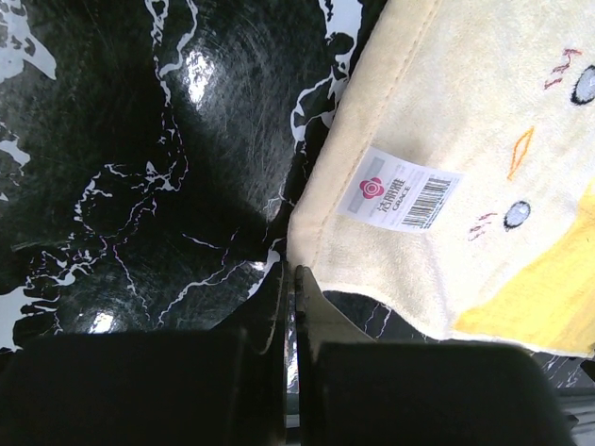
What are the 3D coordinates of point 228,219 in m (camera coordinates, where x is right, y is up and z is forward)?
(-0.026, 0.001, 0.138)

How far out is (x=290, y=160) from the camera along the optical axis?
0.14 meters

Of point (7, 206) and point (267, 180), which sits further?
point (267, 180)

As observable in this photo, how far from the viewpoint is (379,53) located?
0.416ft

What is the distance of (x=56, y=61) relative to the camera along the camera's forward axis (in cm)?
9.4

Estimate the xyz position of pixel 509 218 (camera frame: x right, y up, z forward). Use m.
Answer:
(0.124, 0.003, 0.213)

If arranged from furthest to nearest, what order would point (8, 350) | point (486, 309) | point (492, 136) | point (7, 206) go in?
point (486, 309)
point (492, 136)
point (8, 350)
point (7, 206)

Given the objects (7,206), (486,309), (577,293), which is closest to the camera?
(7,206)

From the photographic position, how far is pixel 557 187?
0.22 meters

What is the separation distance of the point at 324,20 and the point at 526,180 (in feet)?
0.50

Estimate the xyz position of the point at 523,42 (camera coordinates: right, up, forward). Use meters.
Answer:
(0.096, 0.076, 0.154)

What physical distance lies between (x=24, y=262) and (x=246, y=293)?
0.262ft

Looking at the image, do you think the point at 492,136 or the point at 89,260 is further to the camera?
the point at 492,136

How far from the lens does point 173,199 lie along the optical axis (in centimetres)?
12.5

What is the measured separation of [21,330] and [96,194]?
5.6 cm

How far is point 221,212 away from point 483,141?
4.99 inches

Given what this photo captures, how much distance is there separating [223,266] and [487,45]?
5.44 inches

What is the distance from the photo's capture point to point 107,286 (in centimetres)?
13.0

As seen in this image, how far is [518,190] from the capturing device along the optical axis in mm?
204

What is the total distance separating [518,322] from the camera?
0.28 metres

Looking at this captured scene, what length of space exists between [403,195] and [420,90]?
0.04m

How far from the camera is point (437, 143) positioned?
16.0 centimetres
